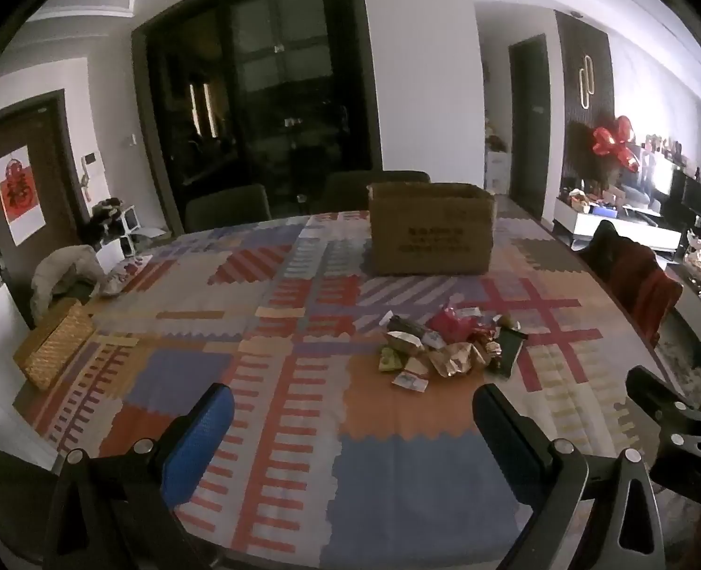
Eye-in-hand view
Prompt: I'd like the distance from the camera to the open cardboard box at 431,229. I need it in cm. Say it as you would aloud.
Response: Forty-nine centimetres.

Prompt: Which one's further back, the spot at 160,333 or the table at 294,392?
Response: The spot at 160,333.

Prompt: The spot at 417,292 nearer to the lens than the spot at 528,333? Return a boolean.
Response: False

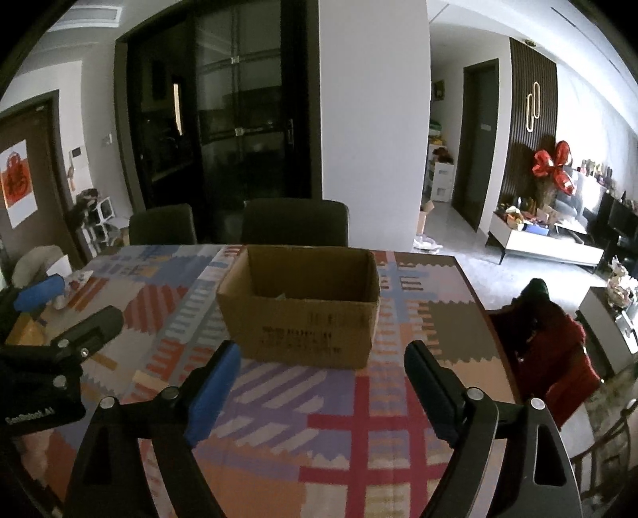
Prompt: I'd like the distance from the camera to the open brown cardboard box at 303,319. I need it in cm. Say it as you would aloud.
Response: Thirty-three centimetres.

Prompt: Which one's further back, the spot at 244,314 or the spot at 421,287?
Response: The spot at 421,287.

Prompt: The spot at 361,155 nearer to the lens than the patterned table at 359,430? Return a boolean.
Response: False

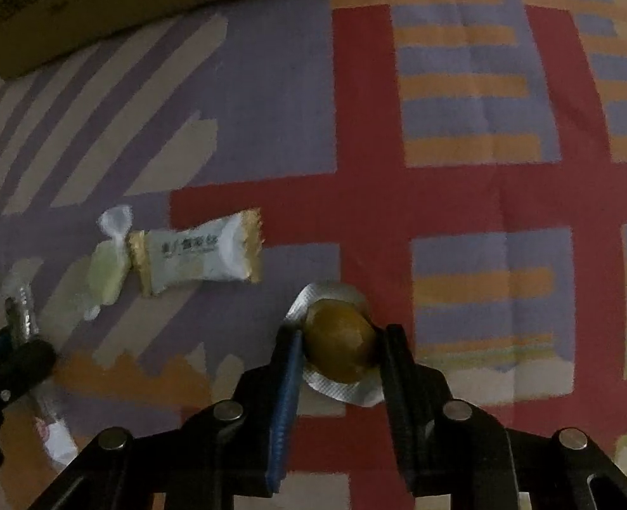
Prompt: I'd like the distance from the camera to the spot at 129,48. I need it in cm. Say it as you would aloud.
Response: Sixteen centimetres.

Prompt: Which one's further back, the bright patchwork tablecloth at 462,125 or the spot at 41,455?
Response: The spot at 41,455.

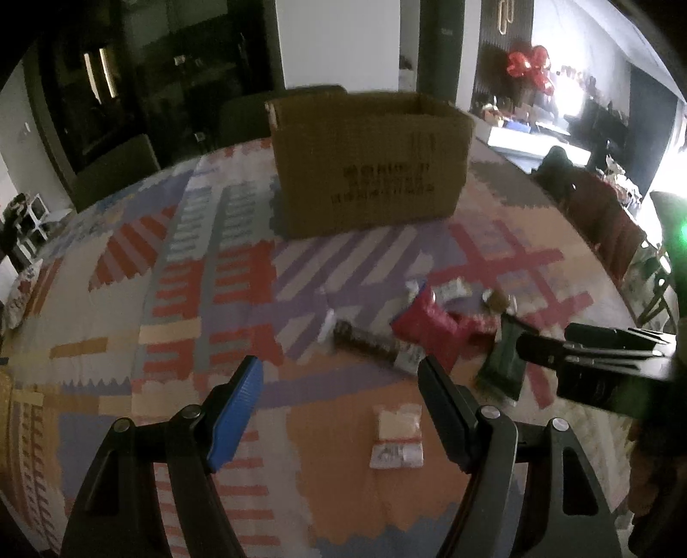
Prompt: I'd like the distance from the camera to the dark green packet at 504,365. I need it in cm. Say it as you would aloud.
Response: Twenty-one centimetres.

Prompt: Which one's further back, the small pale sachet at 397,436 or the open cardboard box at 369,163?
Response: The open cardboard box.

